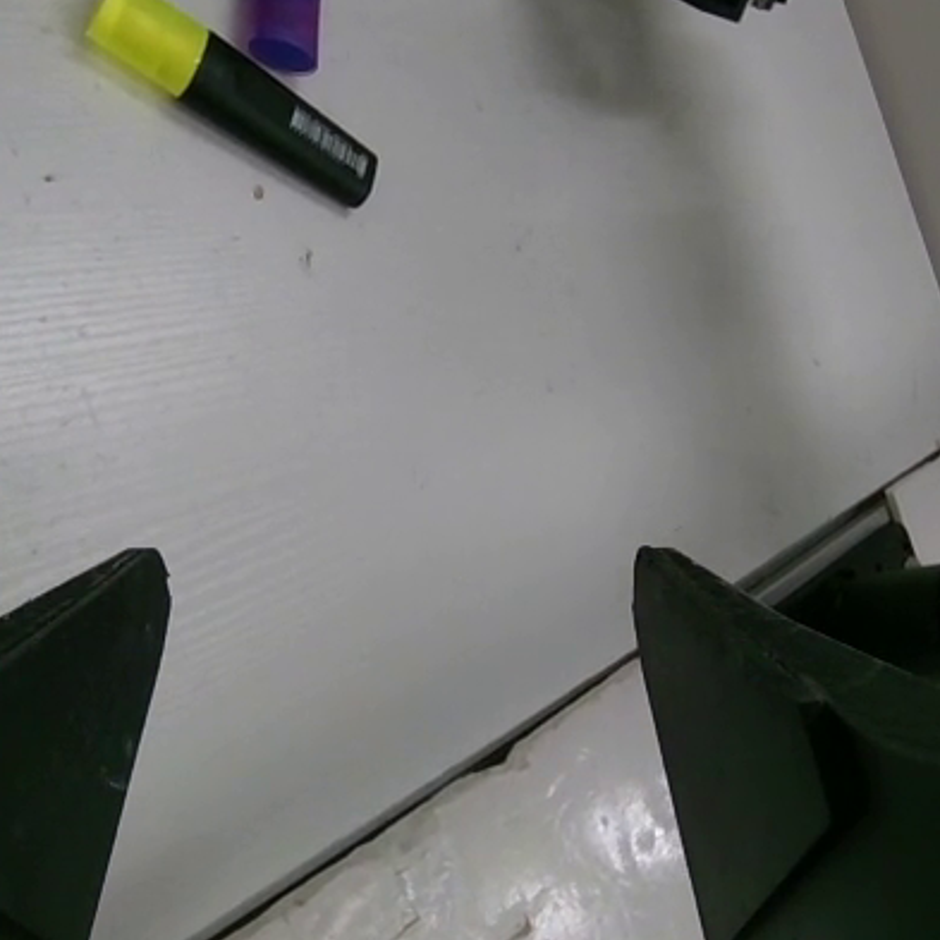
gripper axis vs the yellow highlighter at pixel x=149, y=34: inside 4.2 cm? No
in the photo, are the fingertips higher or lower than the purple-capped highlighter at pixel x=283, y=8 Lower
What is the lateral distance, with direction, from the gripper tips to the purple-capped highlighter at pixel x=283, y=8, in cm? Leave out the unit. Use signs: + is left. 4.4
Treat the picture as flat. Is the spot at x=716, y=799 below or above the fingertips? Below
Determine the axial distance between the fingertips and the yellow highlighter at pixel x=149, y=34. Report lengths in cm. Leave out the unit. 19.9
